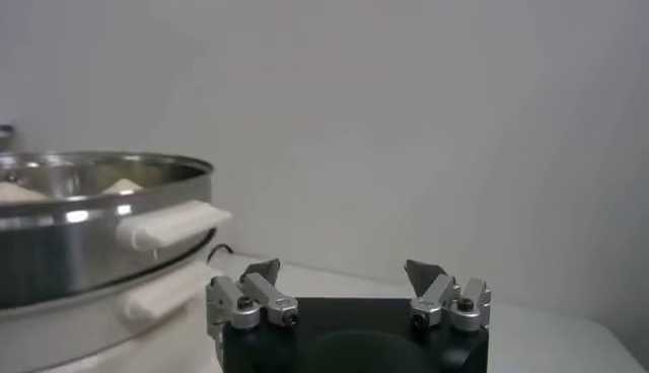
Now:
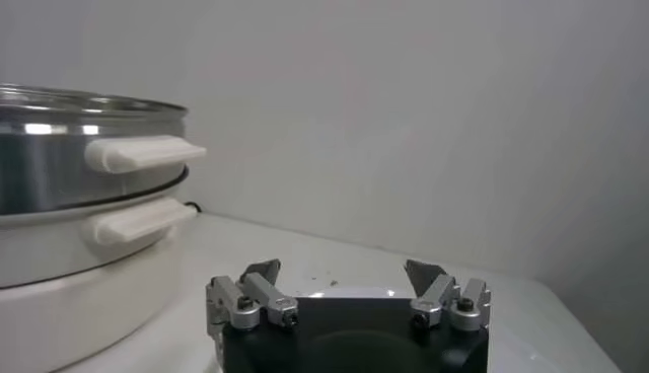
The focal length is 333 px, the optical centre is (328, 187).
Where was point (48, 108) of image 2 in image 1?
[85, 197]
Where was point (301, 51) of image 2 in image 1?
[324, 95]
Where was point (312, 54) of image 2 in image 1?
[335, 97]
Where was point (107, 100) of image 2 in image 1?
[139, 158]
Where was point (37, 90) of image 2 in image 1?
[76, 155]
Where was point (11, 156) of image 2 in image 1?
[51, 245]
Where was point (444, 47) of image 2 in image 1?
[469, 84]
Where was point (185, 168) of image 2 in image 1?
[213, 228]
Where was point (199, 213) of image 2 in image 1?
[230, 254]
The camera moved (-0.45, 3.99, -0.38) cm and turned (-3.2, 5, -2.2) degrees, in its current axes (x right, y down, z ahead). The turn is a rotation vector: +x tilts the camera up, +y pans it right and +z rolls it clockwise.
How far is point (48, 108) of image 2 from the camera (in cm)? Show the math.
Same point in image 1: (85, 197)
Lens distortion: small
Without the rotation = (85, 197) rotated by (3.2, -5, 2.2) degrees = (37, 168)
Parallax in y = 168 - 108 = 60 px
Pixels from centre = 168 - 187 = -19 px
Depth = (focal length · move down - pixels from centre · move ahead) / parallax = (333 · 3.99 - (-19) · (-0.38)) / 60 = (1328.67 - 7.22) / 60 = 1321.45 / 60 = 22.0 cm
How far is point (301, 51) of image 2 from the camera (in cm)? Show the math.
Same point in image 1: (324, 95)
Lens distortion: small
Without the rotation = (324, 95) rotated by (3.2, -5, 2.2) degrees = (298, 74)
Parallax in y = 74 - 51 = 23 px
Pixels from centre = 74 - 187 = -113 px
Depth = (focal length · move down - pixels from centre · move ahead) / parallax = (333 · 3.99 - (-113) · (-0.38)) / 23 = (1328.67 - 42.94) / 23 = 1285.73 / 23 = 55.9 cm
